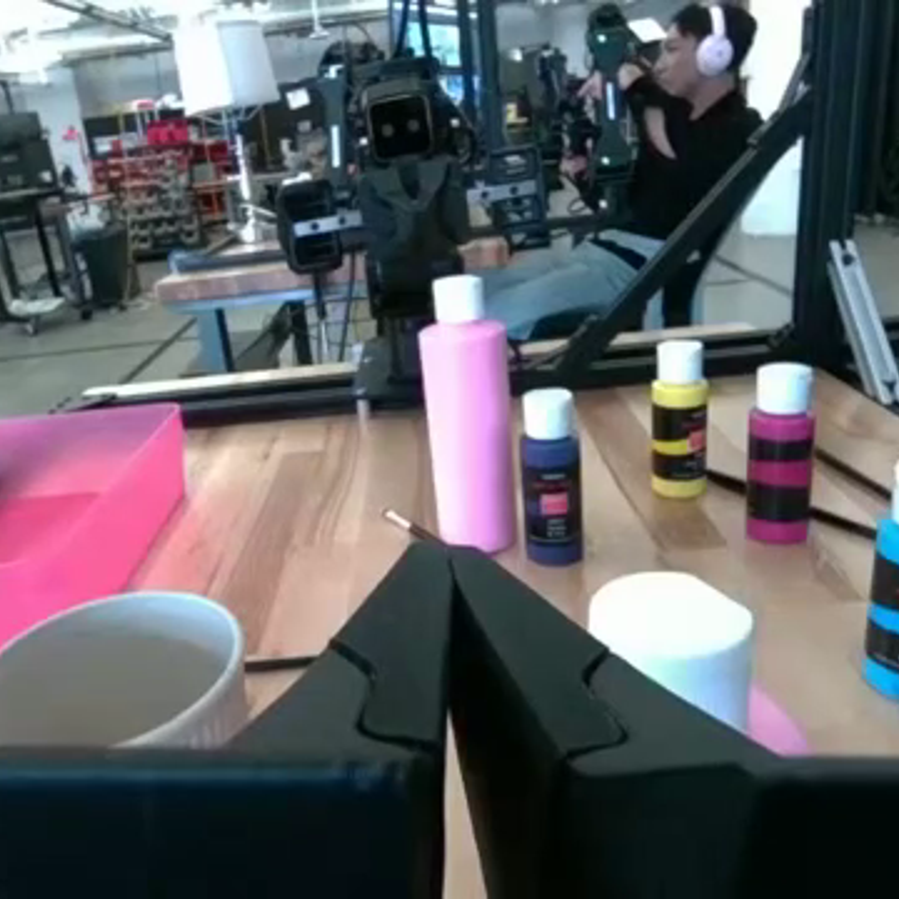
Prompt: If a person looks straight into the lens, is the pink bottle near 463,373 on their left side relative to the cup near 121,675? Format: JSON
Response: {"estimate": "yes"}

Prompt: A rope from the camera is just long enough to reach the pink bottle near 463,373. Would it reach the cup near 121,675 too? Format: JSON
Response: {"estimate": "yes"}

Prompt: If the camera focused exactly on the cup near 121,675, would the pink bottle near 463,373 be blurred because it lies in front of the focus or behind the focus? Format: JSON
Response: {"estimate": "behind the focus"}

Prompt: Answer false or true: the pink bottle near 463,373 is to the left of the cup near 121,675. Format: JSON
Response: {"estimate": "false"}

